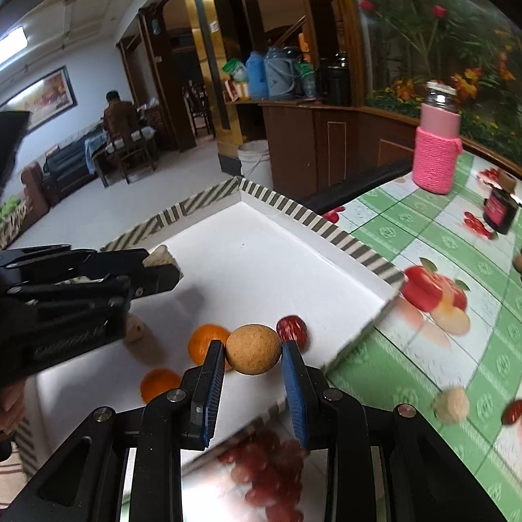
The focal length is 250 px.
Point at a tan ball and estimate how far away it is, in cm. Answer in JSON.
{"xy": [254, 348], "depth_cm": 11.1}
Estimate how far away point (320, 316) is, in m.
0.189
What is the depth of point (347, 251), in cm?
19.9
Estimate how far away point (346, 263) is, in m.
0.206
